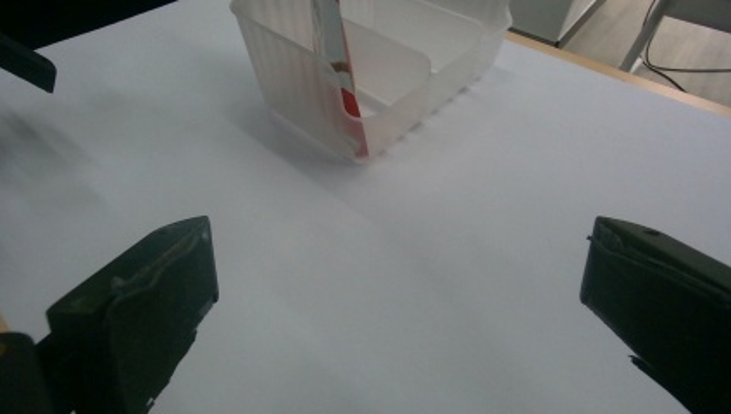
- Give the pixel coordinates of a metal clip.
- I don't see a metal clip.
